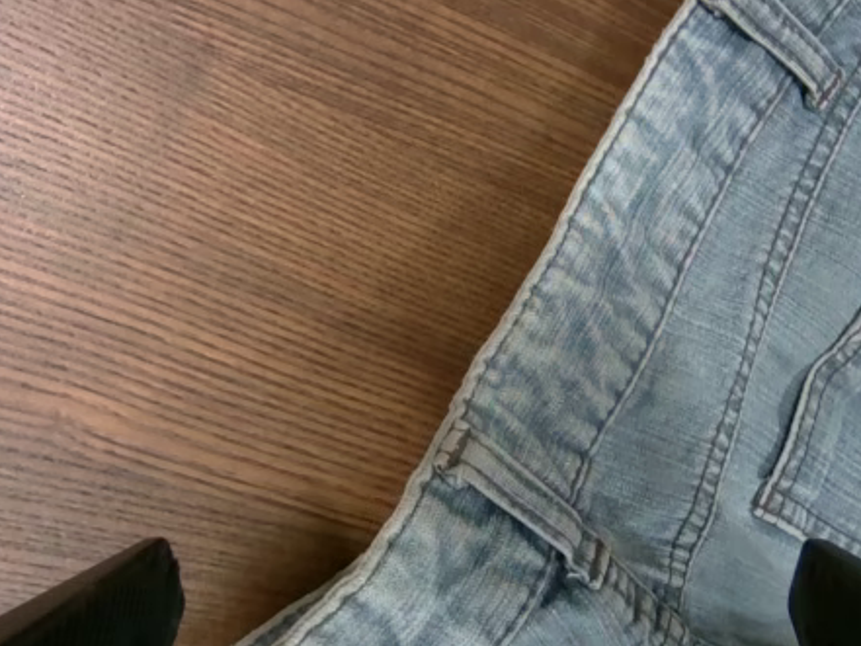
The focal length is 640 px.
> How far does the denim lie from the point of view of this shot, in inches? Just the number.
8.2
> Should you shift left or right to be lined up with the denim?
right
